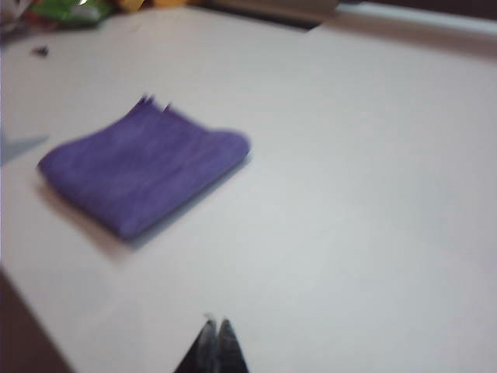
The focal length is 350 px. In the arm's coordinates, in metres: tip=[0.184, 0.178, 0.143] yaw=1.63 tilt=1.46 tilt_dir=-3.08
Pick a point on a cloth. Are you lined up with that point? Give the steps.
Cloth: at (144, 166)
Where the gripper would land, going straight down: below the picture
Offset right in the picture ≈ -0.107 m
Offset up in the picture ≈ 0.226 m
Picture right, in the arm's axes = (cos(yaw), sin(yaw)) = (cos(1.63), sin(1.63)) = (-0.059, 0.998)
Picture up, in the arm's axes = (-sin(yaw), cos(yaw)) = (-0.998, -0.059)
Move = offset right · picture right + offset up · picture up = -0.107 · (-0.059, 0.998) + 0.226 · (-0.998, -0.059) = (-0.219, -0.120) m
New position = tip + move = (0.184, 0.178) + (-0.219, -0.120) = (-0.035, 0.058) m
Length of the move = √((-0.219)² + (-0.120)²) = 0.250 m
Lined up (within 0.02 m)? 0.250 ≥ 0.02, so no
